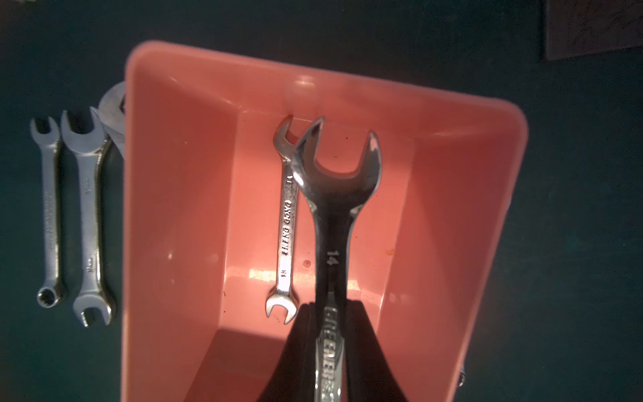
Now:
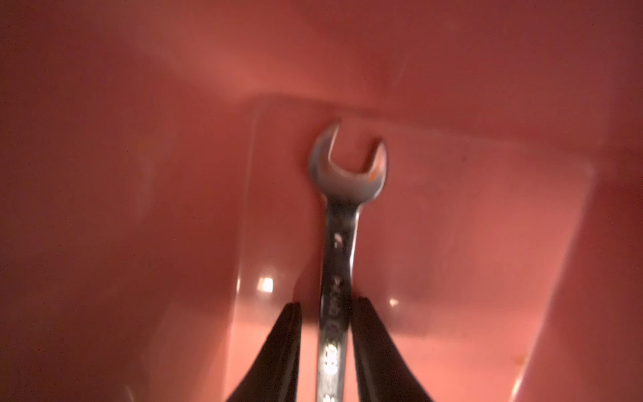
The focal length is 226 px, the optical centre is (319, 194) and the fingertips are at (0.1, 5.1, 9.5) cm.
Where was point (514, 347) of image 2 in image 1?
[386, 246]
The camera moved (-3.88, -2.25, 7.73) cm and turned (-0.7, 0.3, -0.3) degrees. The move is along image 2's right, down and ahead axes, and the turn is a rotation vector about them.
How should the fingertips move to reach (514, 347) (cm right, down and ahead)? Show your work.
Match in image 1: (386, 246)
Lens distortion: small
Without the rotation = (386, 246) rotated by (0.7, -0.3, 0.3) degrees = (384, 243)
Parallax in x = 384 − 514 = -130 px
Pixels from centre = 384 − 319 = 65 px
Depth = (focal length × move right − pixels from centre × move ahead) ÷ parallax = (226 × (-3.88) − 65 × 7.73) ÷ (-130) = (-876.88 − 502.45) ÷ (-130) = -1379.33 ÷ (-130) = 10.6 cm
Right of the camera ≈ 9.2 cm
Down from the camera ≈ 6.7 cm
From the fingertips = (right, down, depth) − fingertips = (9.2, 6.7, 10.6) − (0.1, 5.1, 9.5) = (9.1, 1.6, 1.1) cm
Between the fingers? no
